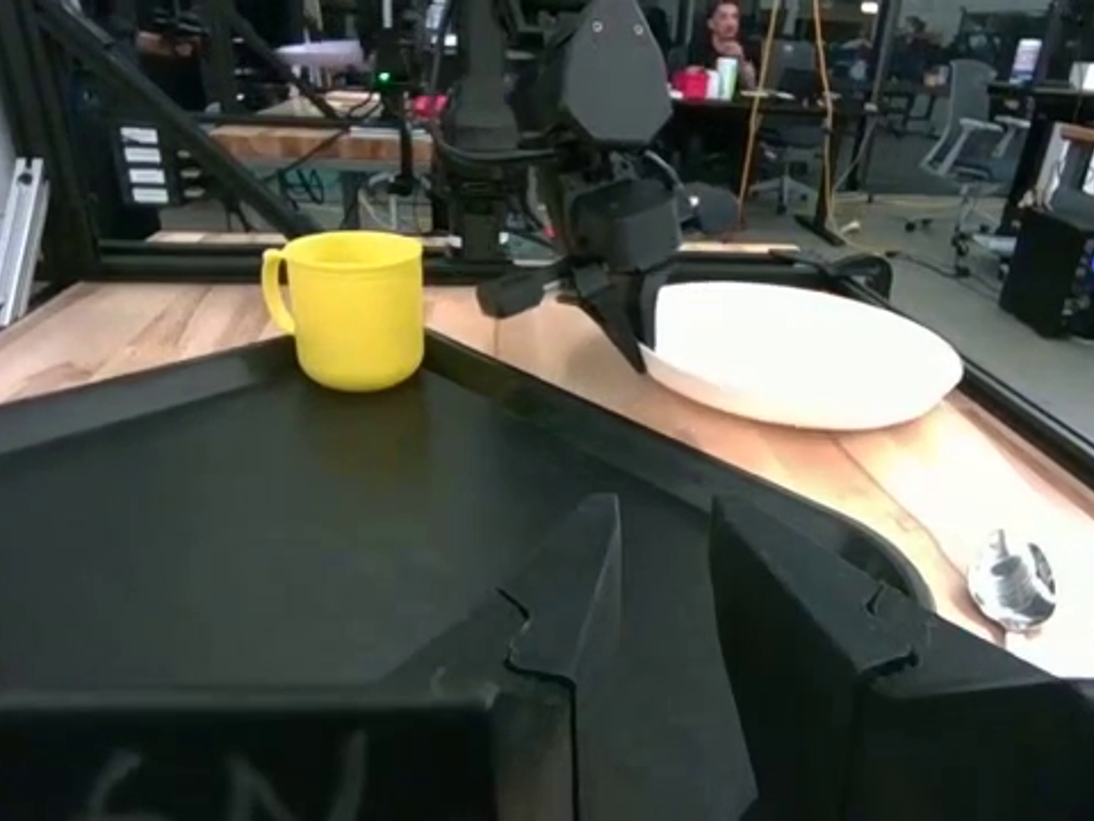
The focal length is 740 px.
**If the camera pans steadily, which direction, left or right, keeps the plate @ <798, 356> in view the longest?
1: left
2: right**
2

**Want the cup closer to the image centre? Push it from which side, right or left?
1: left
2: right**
1

